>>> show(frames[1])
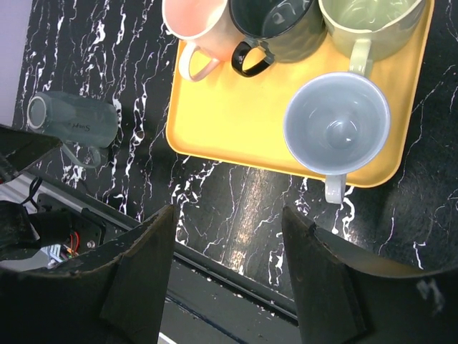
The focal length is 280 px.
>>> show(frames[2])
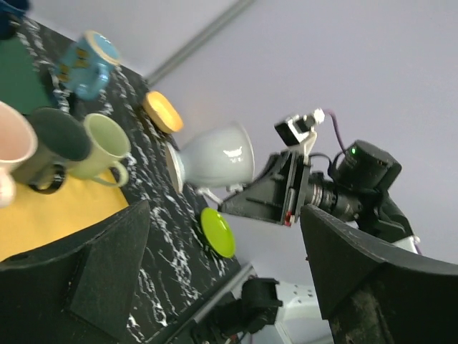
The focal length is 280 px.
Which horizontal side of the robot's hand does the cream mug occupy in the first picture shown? Right
